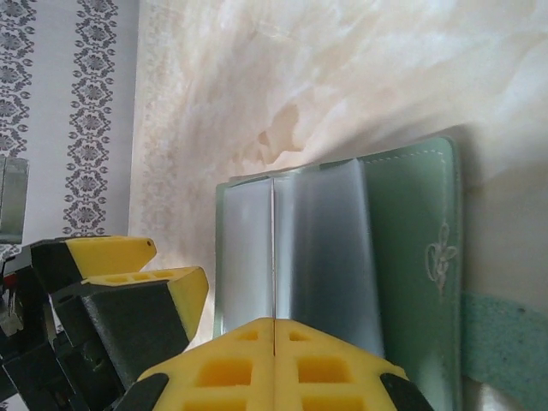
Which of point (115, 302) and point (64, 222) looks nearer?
point (115, 302)

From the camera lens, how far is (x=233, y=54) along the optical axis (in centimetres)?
23.2

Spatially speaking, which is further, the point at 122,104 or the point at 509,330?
the point at 122,104

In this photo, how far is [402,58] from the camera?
11.0 centimetres

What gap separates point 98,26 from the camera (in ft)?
2.14

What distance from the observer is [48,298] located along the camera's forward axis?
19.4 cm

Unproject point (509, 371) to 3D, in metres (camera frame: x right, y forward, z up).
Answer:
(0.056, 0.079, -0.038)

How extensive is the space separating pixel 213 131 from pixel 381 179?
175 mm

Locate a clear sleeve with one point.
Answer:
(325, 248)

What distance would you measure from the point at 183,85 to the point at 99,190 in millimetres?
401

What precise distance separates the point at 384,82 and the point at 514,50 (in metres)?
0.04

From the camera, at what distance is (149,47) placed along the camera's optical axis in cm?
52.2

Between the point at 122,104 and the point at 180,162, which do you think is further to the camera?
the point at 122,104

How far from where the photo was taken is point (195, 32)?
0.31m

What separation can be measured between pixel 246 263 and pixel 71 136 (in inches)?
23.43

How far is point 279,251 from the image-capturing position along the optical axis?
0.507 feet

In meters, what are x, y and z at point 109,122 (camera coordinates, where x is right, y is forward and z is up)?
(-0.324, 0.657, 0.169)

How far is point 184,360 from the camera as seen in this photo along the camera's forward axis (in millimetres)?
69
